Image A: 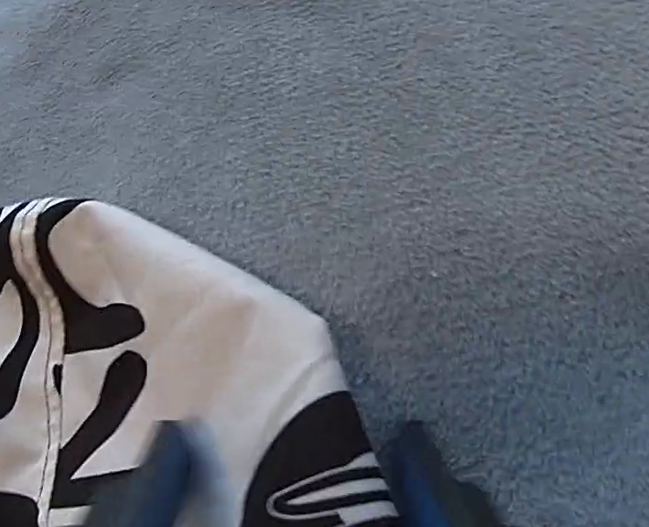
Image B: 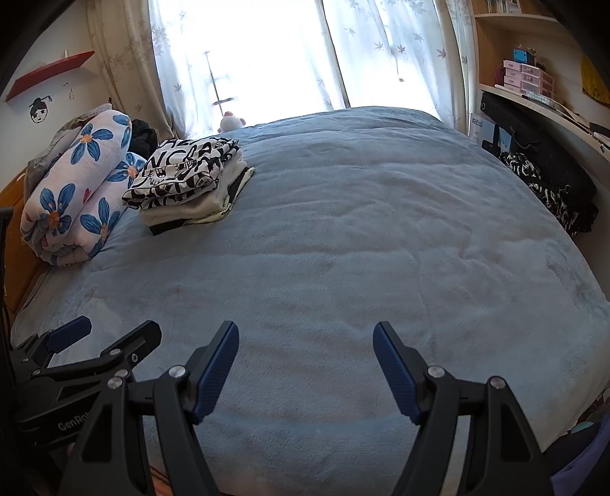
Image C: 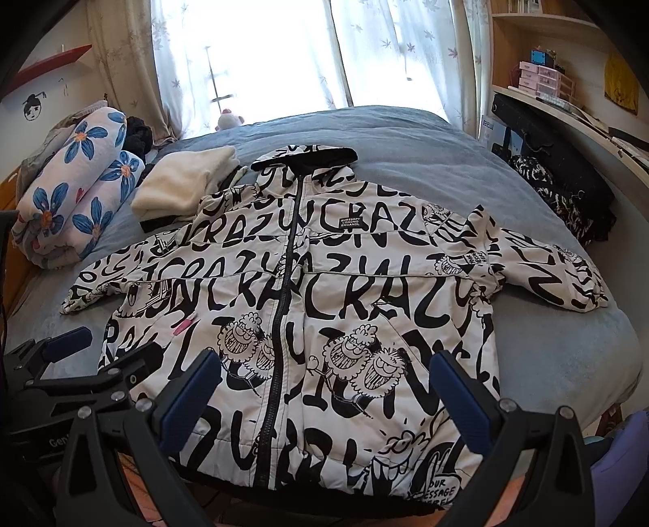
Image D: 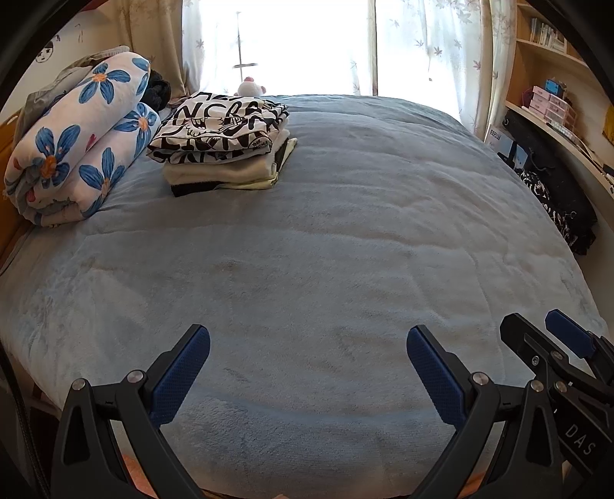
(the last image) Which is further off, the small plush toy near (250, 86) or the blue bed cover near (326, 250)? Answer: small plush toy
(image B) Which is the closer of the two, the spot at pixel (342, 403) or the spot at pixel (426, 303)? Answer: spot at pixel (342, 403)
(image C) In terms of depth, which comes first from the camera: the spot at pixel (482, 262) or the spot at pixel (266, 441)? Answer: spot at pixel (266, 441)
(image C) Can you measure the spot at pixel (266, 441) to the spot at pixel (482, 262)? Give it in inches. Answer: 14.6
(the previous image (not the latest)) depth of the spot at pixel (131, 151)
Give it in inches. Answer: 31.5
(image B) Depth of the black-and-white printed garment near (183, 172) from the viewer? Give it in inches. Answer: 19.6
